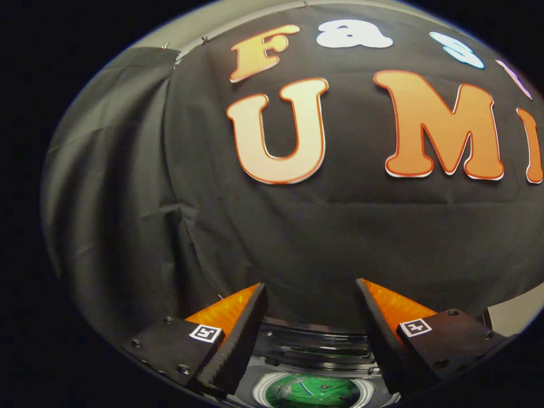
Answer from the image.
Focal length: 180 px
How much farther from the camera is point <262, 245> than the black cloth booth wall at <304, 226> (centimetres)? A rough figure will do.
10 centimeters

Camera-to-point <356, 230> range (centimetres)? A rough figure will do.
45 centimeters

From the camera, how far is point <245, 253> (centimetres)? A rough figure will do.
68 centimeters

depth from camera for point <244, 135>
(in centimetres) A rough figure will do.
53 centimeters

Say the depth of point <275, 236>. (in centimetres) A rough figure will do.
59 centimeters

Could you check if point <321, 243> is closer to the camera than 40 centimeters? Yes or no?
No

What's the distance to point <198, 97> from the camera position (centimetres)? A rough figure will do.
56 centimeters

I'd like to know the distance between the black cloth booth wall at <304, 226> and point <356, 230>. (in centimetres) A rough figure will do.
15 centimeters

